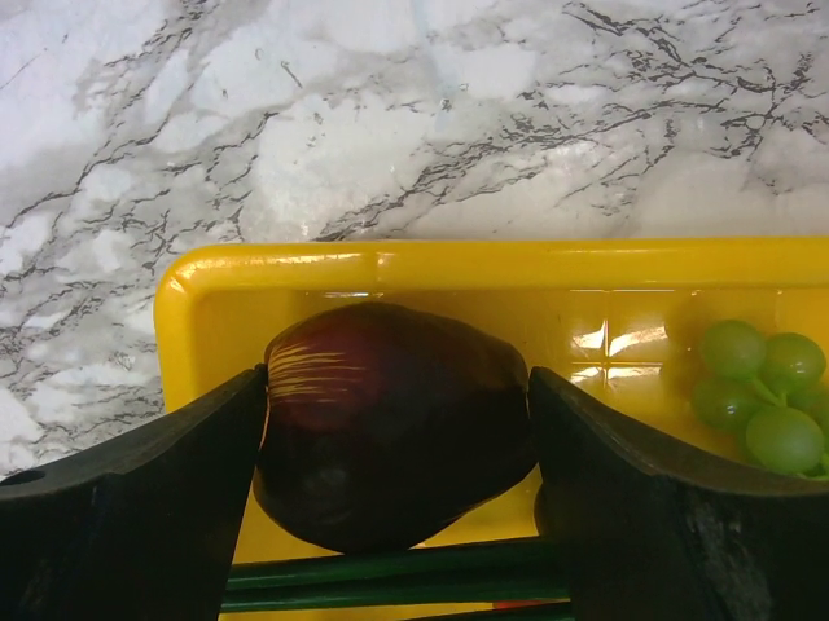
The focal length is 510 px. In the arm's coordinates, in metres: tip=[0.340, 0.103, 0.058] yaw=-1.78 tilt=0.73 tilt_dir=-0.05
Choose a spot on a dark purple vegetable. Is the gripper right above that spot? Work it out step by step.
Dark purple vegetable: at (398, 423)
Where the gripper would land: (397, 380)
Offset right in the picture ≈ 0.006 m
Offset up in the picture ≈ -0.003 m
Picture right, in the arm's axes = (cos(yaw), sin(yaw)) = (cos(-1.78), sin(-1.78)) = (-0.208, -0.978)
Picture up, in the arm's axes = (-sin(yaw), cos(yaw)) = (0.978, -0.208)
Move = offset right * picture right + offset up * picture up = 0.006 * (-0.208, -0.978) + (-0.003) * (0.978, -0.208) = (-0.004, -0.005) m
Goal = tip + move = (0.340, 0.103) + (-0.004, -0.005) = (0.336, 0.098) m
Distance to move = sqrt((-0.004)^2 + (-0.005)^2) = 0.006 m
Lined up (within 0.02 m)? 0.006 < 0.02, so yes
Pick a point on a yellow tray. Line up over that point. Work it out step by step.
Yellow tray: at (609, 313)
Where the gripper would land: (397, 380)
Offset right in the picture ≈ 0.068 m
Offset up in the picture ≈ 0.015 m
Picture right, in the arm's axes = (cos(yaw), sin(yaw)) = (cos(-1.78), sin(-1.78)) = (-0.208, -0.978)
Picture up, in the arm's axes = (-sin(yaw), cos(yaw)) = (0.978, -0.208)
Move = offset right * picture right + offset up * picture up = 0.068 * (-0.208, -0.978) + 0.015 * (0.978, -0.208) = (0.001, -0.070) m
Goal = tip + move = (0.340, 0.103) + (0.001, -0.070) = (0.341, 0.033) m
Distance to move = sqrt(0.001^2 + (-0.070)^2) = 0.070 m
Lined up before the move (within 0.02 m)? 0.070 >= 0.02, so no
